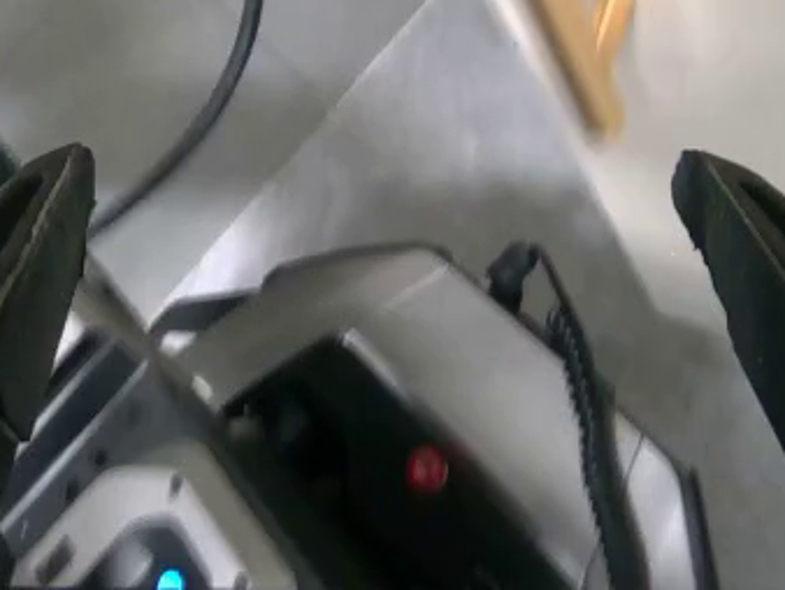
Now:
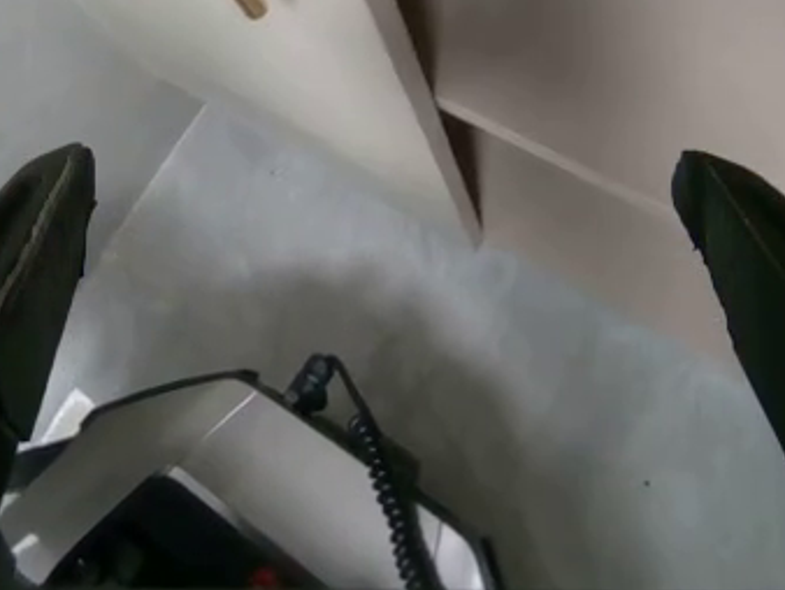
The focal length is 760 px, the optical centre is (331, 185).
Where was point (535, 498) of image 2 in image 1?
[750, 461]
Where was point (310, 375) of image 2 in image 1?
[509, 263]
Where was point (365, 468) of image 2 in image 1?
[561, 360]
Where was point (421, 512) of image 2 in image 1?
[619, 422]
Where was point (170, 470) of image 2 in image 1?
[346, 332]
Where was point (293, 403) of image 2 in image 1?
[488, 287]
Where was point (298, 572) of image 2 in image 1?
[467, 459]
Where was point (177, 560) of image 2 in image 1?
[340, 425]
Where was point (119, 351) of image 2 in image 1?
[307, 236]
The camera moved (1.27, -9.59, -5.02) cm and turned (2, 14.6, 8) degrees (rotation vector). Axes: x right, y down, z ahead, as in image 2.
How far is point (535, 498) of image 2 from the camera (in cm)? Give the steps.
Same point in image 1: (750, 461)
Lens distortion: small
Corrected for the turn = (750, 461) rotated by (-2, -14.6, -8) degrees = (560, 418)
Shift in y = 418 - 498 = -80 px
Pixels from centre = 418 - 185 = 233 px
Depth = (focal length * move down - pixels from centre * move ahead) / shift = (760 * (-9.59) - 233 * (-5.02)) / (-80) = (-7288.4 - (-1169.66)) / (-80) = -6118.74 / (-80) = 76.5 cm
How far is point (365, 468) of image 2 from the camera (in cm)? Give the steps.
Same point in image 1: (561, 360)
Lens distortion: small
Corrected for the turn = (561, 360) rotated by (-2, -14.6, -8) degrees = (385, 360)
Shift in y = 360 - 468 = -108 px
Pixels from centre = 360 - 185 = 175 px
Depth = (focal length * move down - pixels from centre * move ahead) / shift = (760 * (-9.59) - 175 * (-5.02)) / (-108) = (-7288.4 - (-878.5)) / (-108) = -6409.9 / (-108) = 59.4 cm
